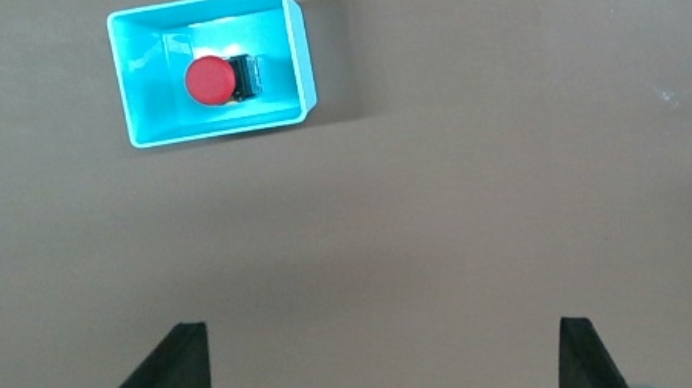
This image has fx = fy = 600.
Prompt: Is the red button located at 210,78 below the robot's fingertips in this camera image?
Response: No.

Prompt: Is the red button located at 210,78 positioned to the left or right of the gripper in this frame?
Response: Going by the photo, left.

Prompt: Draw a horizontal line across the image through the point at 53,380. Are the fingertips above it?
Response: Yes.

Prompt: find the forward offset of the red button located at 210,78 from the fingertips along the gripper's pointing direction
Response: 297 millimetres ahead.

